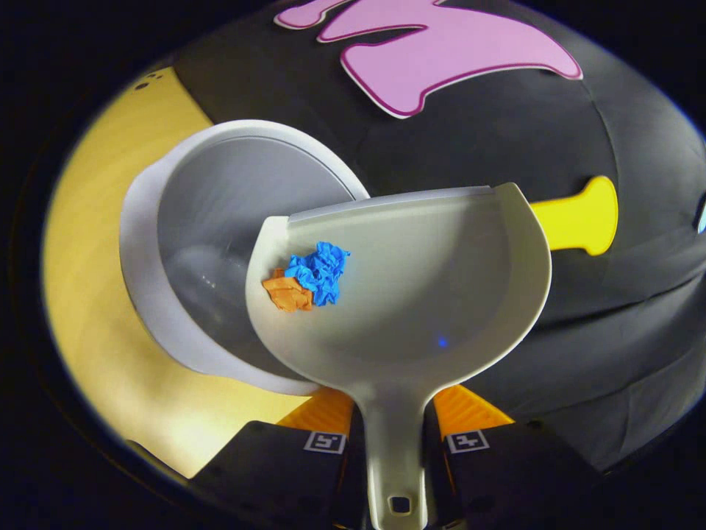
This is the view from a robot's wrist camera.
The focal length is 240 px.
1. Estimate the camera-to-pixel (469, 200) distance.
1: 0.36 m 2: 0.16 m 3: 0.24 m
2
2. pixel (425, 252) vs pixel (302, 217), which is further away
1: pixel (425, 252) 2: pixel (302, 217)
2
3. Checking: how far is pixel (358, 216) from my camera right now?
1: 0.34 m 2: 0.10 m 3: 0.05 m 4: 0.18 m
4
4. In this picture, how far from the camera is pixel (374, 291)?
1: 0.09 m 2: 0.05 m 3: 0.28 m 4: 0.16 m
4
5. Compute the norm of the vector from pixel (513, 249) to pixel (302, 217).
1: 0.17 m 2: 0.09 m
1
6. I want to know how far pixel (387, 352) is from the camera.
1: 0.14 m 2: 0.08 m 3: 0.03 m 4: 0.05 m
1
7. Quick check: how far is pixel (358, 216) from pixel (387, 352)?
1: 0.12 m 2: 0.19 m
1
